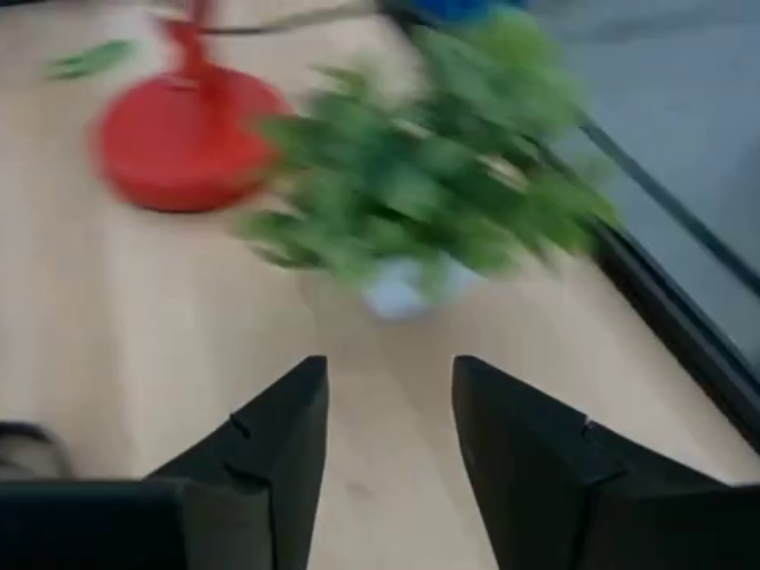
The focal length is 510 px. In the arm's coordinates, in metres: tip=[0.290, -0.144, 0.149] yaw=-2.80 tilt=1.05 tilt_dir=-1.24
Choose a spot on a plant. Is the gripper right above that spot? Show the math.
Plant: at (421, 179)
Spot straight below the gripper: (353, 547)
Offset right in the picture ~ 0.019 m
Offset up in the picture ~ 0.093 m
Picture right, in the arm's axes = (cos(yaw), sin(yaw)) = (cos(-2.80), sin(-2.80)) = (-0.942, -0.335)
Picture up, in the arm's axes = (-sin(yaw), cos(yaw)) = (0.335, -0.942)
Move = offset right * picture right + offset up * picture up = 0.019 * (-0.942, -0.335) + 0.093 * (0.335, -0.942) = (0.013, -0.094) m
New position = tip + move = (0.290, -0.144) + (0.013, -0.094) = (0.303, -0.238) m
Distance to move = sqrt(0.013**2 + (-0.094)**2) = 0.095 m
Lined up (within 0.02 m)? 0.095 >= 0.02, so no
